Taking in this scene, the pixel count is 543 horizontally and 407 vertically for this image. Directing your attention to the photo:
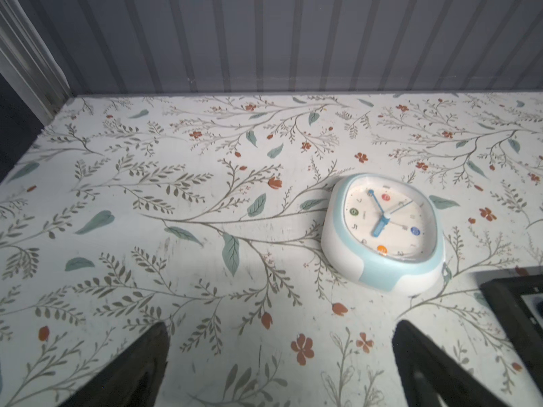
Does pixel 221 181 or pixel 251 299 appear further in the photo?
pixel 221 181

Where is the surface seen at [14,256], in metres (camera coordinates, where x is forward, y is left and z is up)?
(0.199, 0.214, -0.041)

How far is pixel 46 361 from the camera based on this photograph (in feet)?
0.512

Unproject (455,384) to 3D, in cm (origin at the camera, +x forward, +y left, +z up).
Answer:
(6.1, -5.1, -4.7)

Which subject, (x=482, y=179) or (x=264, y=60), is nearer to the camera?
(x=482, y=179)

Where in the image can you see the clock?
[384, 229]

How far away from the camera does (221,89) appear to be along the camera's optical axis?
40.1cm

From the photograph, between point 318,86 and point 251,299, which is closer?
point 251,299

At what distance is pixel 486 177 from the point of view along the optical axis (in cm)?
26.6

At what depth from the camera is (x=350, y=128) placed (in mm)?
317

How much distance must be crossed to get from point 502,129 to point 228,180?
40.6cm

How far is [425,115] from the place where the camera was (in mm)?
342

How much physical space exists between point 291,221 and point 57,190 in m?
0.239

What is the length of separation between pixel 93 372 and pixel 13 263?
0.119 metres

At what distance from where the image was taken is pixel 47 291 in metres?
0.182

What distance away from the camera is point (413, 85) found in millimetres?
422

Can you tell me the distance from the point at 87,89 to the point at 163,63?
13.6 centimetres

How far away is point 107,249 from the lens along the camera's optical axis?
0.203 m
